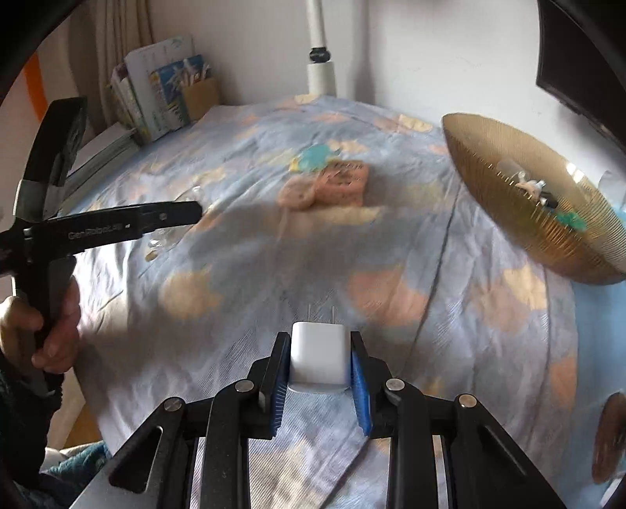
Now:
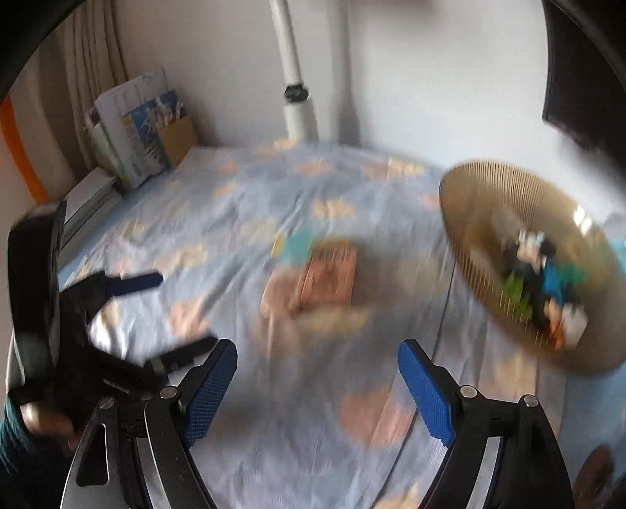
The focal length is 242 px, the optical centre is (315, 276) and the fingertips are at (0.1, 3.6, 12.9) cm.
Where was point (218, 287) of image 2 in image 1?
[235, 194]
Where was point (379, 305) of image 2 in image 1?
[388, 207]
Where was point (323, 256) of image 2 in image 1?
[338, 166]
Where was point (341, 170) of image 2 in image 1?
[356, 120]
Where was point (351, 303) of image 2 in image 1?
[362, 201]
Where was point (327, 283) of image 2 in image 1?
[341, 182]
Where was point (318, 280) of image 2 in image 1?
[332, 180]
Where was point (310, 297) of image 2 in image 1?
[324, 190]
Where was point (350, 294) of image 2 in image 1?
[362, 191]
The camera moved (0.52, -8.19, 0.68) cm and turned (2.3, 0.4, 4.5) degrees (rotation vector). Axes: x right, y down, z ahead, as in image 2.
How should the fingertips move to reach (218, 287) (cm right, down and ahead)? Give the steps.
Same point in image 1: (235, 194)
Lens distortion: too large to triangulate
Estimated depth ≈ 23.1 cm
Right of the camera ≈ -9.8 cm
Down from the camera ≈ 1.1 cm
From the fingertips = (right, down, depth) - fingertips = (-9.8, 1.1, 23.1) - (0.1, 3.6, 12.9) = (-9.9, -2.5, 10.2) cm
Between the fingers? no
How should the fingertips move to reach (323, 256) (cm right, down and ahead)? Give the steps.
Same point in image 1: (338, 166)
Lens distortion: too large to triangulate
Estimated depth ≈ 21.3 cm
Right of the camera = (x - centre x) * depth / focal length = (323 - 315) * 21.3 / 242 = 0.7 cm
Down from the camera = (y - centre y) * depth / focal length = (256 - 276) * 21.3 / 242 = -1.8 cm
From the fingertips = (right, down, depth) - fingertips = (0.7, -1.8, 21.3) - (0.1, 3.6, 12.9) = (0.6, -5.4, 8.4) cm
Between the fingers? no
